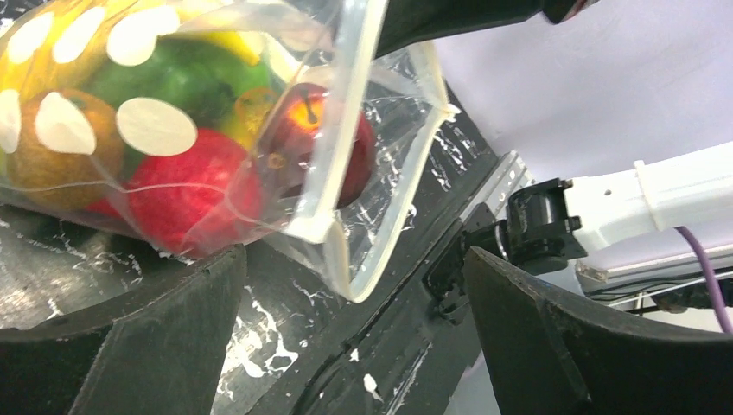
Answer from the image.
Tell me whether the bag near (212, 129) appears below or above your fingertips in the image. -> above
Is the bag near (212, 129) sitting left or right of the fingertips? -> left
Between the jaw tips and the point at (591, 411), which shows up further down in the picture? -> the point at (591, 411)
